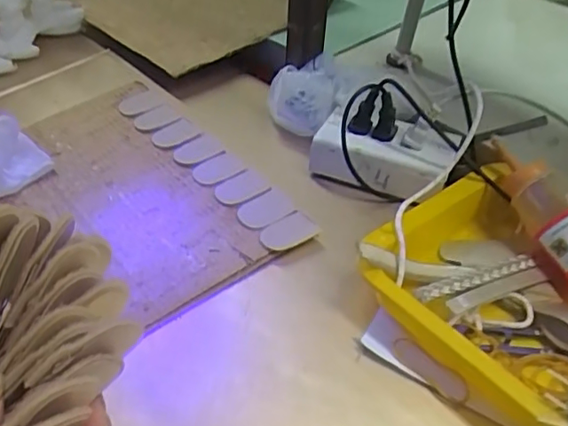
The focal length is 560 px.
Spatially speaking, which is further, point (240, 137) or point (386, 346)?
point (240, 137)

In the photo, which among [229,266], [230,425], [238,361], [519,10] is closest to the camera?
[230,425]

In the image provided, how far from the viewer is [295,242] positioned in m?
0.465

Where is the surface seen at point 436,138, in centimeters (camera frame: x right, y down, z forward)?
(13.0, -6.4, 51.2)

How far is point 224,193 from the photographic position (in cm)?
50.4

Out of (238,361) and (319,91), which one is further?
(319,91)

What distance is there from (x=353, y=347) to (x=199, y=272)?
132 mm

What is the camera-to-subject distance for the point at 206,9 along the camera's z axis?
76.9cm

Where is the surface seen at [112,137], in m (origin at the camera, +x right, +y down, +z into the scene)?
(-0.178, -0.078, 0.572)

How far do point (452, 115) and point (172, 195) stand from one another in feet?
0.824

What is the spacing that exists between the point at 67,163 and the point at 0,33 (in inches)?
10.97

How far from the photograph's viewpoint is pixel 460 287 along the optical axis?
0.415m

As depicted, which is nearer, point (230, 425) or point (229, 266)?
point (230, 425)

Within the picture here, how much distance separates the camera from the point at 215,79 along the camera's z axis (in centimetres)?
64.1

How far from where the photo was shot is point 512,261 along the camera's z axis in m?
0.444

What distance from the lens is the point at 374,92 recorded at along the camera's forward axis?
50.8 centimetres

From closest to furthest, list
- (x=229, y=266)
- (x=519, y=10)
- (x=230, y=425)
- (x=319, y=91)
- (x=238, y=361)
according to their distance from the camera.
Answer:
(x=230, y=425) → (x=238, y=361) → (x=229, y=266) → (x=319, y=91) → (x=519, y=10)

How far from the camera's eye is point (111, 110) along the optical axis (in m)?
0.600

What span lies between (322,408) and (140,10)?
593 millimetres

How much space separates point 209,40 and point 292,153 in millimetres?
199

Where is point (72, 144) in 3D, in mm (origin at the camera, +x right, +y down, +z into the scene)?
(-214, -69, 556)

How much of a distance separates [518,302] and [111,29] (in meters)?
0.557

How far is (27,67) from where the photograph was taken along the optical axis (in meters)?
0.674
